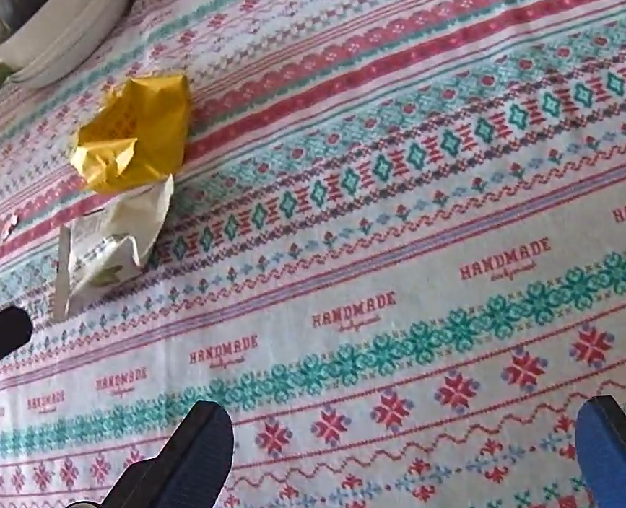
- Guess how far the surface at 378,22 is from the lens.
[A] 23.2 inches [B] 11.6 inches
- B
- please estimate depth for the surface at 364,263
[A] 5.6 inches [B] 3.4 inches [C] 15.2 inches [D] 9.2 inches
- D
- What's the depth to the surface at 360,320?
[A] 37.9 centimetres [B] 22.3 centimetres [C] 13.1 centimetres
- B
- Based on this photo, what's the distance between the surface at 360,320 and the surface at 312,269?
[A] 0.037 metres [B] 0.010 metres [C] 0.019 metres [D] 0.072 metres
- A
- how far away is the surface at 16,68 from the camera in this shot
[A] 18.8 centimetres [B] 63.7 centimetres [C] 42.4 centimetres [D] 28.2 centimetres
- C
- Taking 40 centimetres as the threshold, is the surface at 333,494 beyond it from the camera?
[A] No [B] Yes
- A
